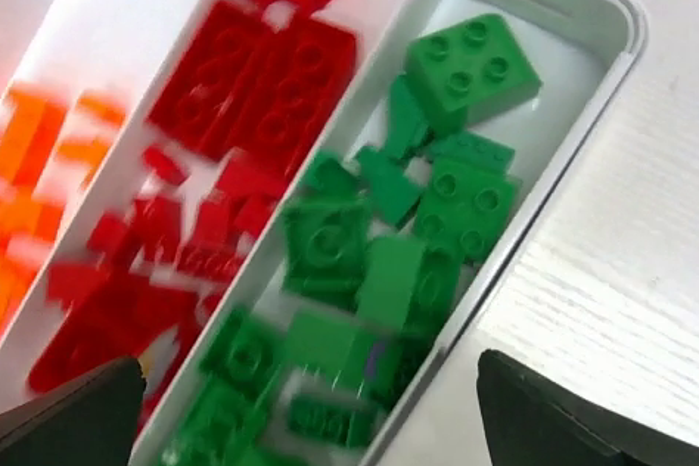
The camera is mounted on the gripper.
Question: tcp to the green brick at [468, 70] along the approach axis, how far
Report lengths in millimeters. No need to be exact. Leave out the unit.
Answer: 114

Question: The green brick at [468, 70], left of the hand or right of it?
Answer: right

